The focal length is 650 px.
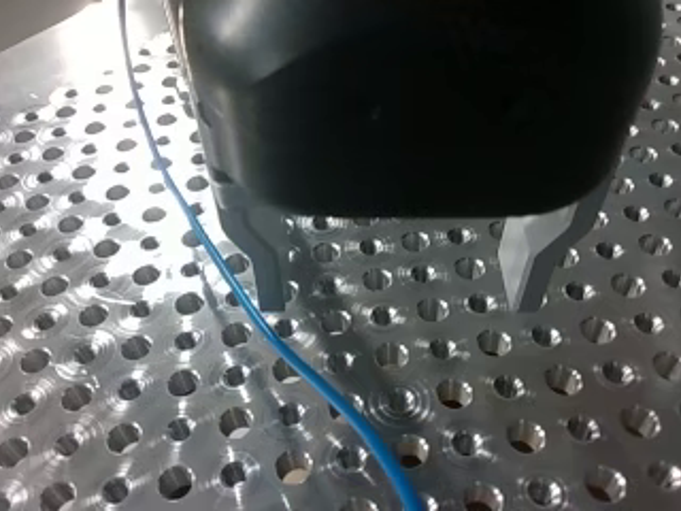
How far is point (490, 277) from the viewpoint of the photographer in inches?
7.58

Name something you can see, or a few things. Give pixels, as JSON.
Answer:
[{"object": "blue cable", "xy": [209, 250]}]

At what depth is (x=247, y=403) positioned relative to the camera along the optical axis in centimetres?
16.9

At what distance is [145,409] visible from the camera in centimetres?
17.1

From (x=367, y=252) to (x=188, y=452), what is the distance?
0.082 metres

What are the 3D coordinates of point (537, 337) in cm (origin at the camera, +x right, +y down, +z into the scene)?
(5.5, 2.3, 18.0)

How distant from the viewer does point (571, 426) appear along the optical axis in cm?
16.0

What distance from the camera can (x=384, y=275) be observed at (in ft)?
0.649

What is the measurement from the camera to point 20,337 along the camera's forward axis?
19.1cm

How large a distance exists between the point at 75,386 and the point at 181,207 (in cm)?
7.3

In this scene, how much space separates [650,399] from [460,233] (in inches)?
2.93

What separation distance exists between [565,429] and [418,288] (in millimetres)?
57

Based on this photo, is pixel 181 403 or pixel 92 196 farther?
pixel 92 196

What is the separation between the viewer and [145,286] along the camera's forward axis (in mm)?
202

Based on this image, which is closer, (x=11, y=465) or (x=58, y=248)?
(x=11, y=465)

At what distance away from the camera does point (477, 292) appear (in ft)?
0.620

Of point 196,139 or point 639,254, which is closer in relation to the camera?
point 639,254

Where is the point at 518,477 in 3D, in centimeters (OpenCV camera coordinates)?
(4.2, 5.2, 15.0)
